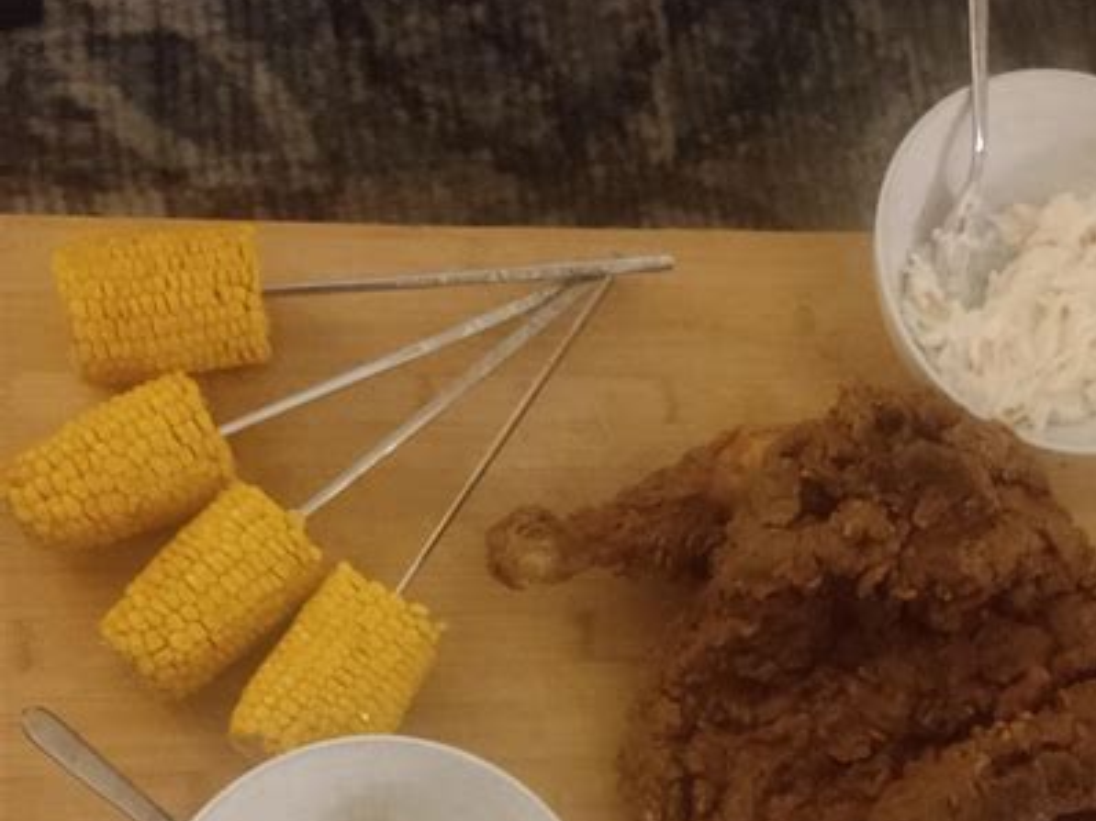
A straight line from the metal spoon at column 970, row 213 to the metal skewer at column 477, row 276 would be 0.18 m long.
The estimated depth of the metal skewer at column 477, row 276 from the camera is 0.97 m.
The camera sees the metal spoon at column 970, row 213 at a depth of 1.00 m.
